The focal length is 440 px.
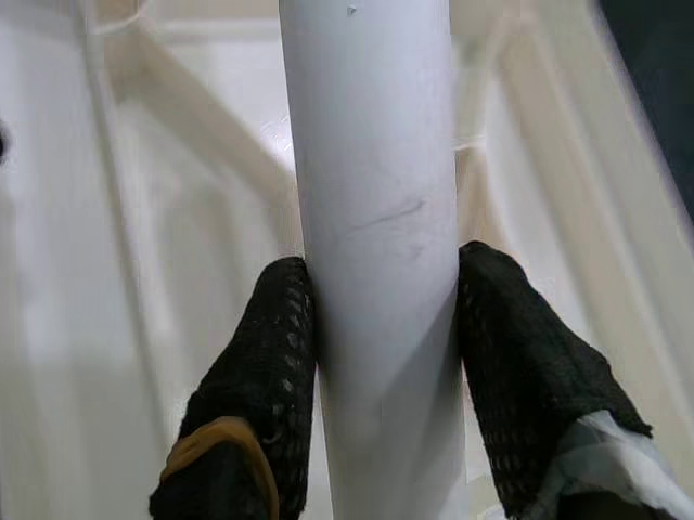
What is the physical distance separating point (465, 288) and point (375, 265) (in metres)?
0.019

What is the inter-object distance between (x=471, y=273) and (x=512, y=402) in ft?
0.085

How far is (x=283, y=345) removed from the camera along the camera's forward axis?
0.222 feet

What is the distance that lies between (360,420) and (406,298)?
2.6 cm

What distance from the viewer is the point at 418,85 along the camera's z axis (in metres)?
0.075

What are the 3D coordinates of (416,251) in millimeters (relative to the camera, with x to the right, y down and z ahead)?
(12, -1, 77)

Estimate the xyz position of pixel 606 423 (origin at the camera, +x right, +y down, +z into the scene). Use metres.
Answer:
(0.031, 0.020, 0.053)

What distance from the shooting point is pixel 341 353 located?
0.270 ft

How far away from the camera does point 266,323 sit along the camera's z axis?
7.1 centimetres

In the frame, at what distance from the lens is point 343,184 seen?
3.01 inches

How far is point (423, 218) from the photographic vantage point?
0.077 metres

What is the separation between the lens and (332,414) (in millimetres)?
88

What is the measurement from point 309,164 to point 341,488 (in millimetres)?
66

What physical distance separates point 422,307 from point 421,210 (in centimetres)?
1.7

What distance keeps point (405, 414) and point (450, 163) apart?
0.047 meters

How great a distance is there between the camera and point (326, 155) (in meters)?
0.077

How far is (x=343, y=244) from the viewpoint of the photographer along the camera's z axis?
7.8cm

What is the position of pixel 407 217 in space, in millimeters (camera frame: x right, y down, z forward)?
(10, -7, 76)
